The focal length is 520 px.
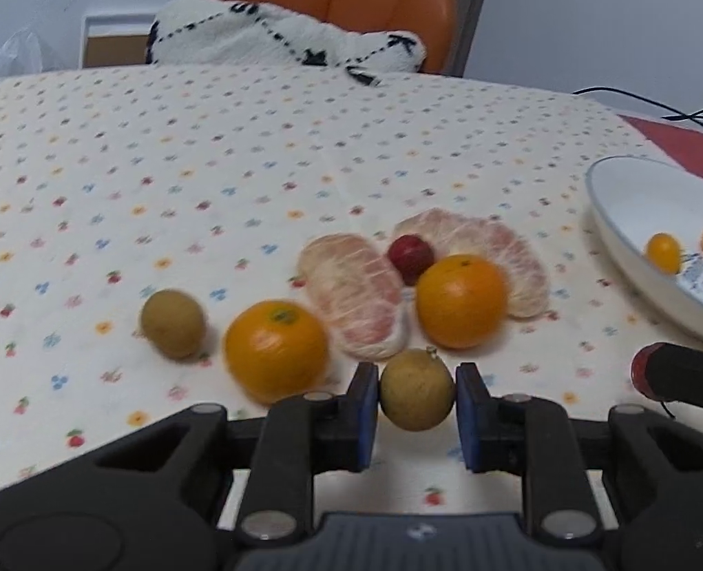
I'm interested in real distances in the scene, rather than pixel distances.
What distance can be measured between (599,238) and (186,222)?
25.8 centimetres

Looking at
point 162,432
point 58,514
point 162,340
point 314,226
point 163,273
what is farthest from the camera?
point 314,226

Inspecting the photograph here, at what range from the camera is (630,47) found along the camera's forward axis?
1.011 m

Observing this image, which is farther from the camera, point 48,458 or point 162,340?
point 162,340

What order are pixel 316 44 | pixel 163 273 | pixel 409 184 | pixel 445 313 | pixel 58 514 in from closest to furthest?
pixel 58 514 → pixel 445 313 → pixel 163 273 → pixel 409 184 → pixel 316 44

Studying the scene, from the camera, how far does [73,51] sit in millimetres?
1352

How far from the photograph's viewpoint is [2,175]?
270 millimetres

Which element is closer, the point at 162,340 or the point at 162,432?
the point at 162,432

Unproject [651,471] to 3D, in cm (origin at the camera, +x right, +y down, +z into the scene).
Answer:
(4.6, 3.0, 6.6)

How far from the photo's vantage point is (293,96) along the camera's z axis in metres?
0.418

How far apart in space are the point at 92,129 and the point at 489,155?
303 mm

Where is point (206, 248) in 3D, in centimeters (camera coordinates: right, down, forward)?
(-7.3, -1.8, 25.0)

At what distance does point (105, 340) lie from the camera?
7.73 inches

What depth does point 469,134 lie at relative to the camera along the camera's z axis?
0.408 metres

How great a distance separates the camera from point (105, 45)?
1.313m

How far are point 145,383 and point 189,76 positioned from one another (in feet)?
1.105

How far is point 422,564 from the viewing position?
54 millimetres

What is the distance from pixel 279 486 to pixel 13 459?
0.137 m

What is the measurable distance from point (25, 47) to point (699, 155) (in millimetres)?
1596

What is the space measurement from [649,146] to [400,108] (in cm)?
28.5

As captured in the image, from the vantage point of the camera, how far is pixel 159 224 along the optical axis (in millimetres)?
258

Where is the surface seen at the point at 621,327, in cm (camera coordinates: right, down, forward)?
(14.3, 2.4, 24.6)
